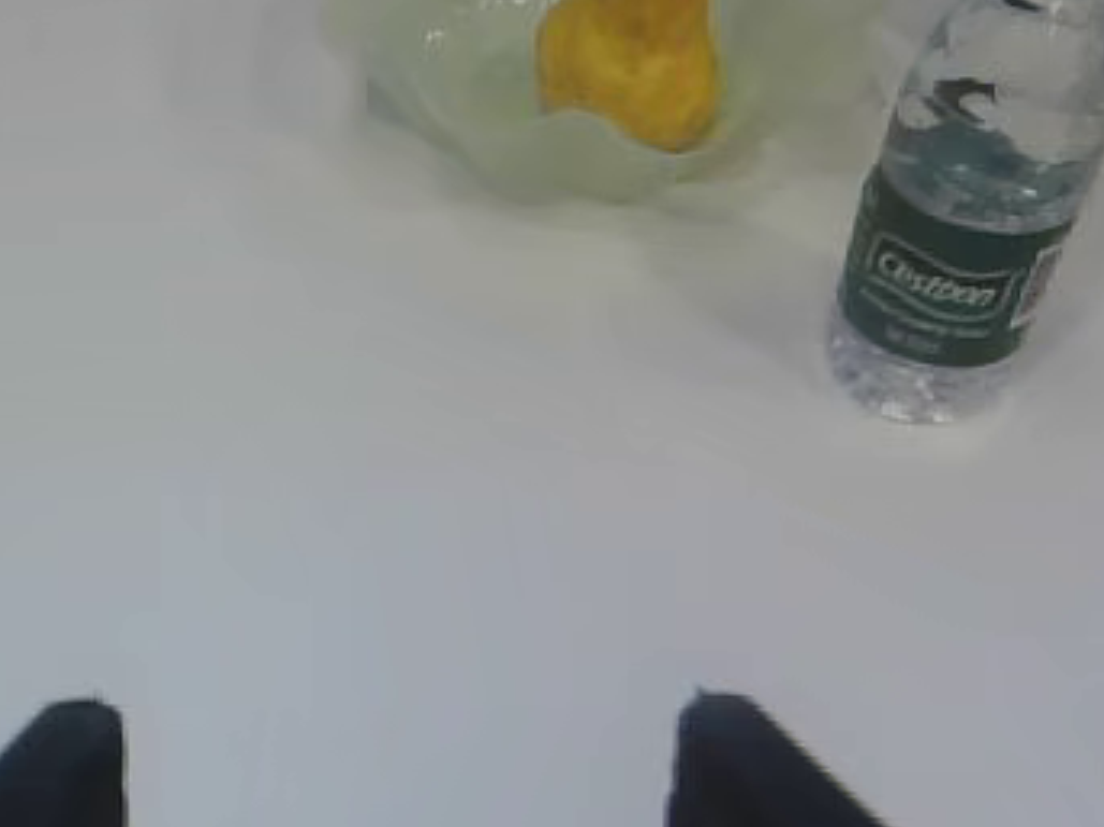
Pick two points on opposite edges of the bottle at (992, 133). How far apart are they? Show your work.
Real size ≈ 5.8 cm
Edges: (900, 93), (1091, 177)
Size in pixels = sqrt((1091 - 900)^2 + (177 - 93)^2) = 209 px
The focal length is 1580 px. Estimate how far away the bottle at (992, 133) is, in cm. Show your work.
Distance from the camera = focal length * real size / size in pixels = 1580 * 5.8 / 209 = 43.8 cm
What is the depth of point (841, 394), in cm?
52.5
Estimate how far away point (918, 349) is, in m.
0.494
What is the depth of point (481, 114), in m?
0.634
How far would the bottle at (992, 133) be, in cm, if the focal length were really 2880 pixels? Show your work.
Distance from the camera = focal length * real size / size in pixels = 2880 * 5.8 / 209 = 79.9 cm
